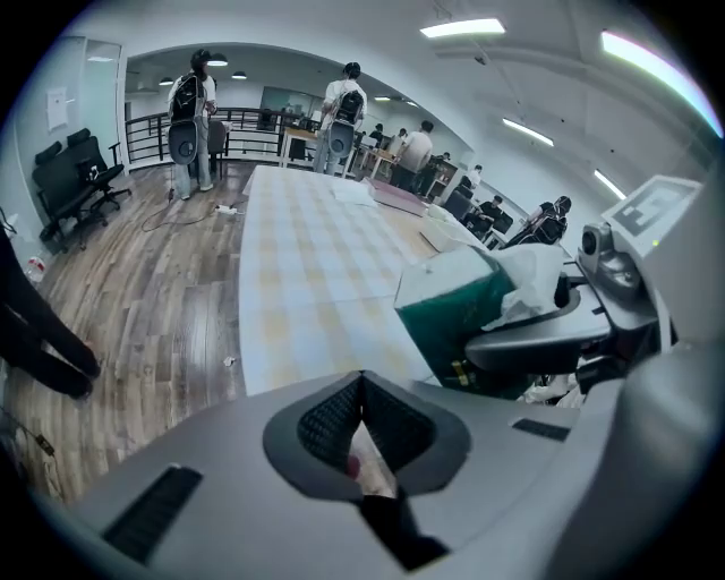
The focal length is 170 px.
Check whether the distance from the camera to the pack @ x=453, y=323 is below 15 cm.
Yes
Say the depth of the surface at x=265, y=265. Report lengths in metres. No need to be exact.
0.23 m
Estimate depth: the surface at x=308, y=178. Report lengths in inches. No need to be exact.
22 in
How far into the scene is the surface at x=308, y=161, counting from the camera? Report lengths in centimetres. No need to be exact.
284 cm
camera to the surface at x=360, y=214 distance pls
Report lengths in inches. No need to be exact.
19 in
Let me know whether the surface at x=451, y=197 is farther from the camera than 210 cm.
No
